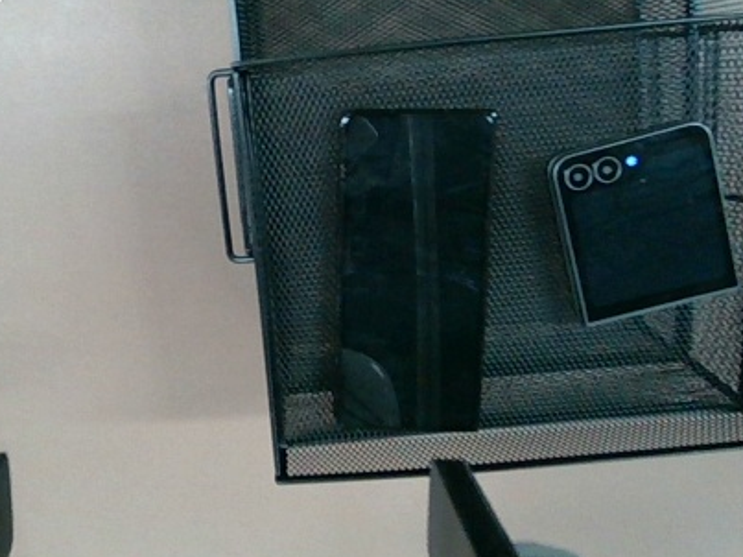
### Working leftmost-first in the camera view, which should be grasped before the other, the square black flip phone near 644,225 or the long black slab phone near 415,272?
the long black slab phone

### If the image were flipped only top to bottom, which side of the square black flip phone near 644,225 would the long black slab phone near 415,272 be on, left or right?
left

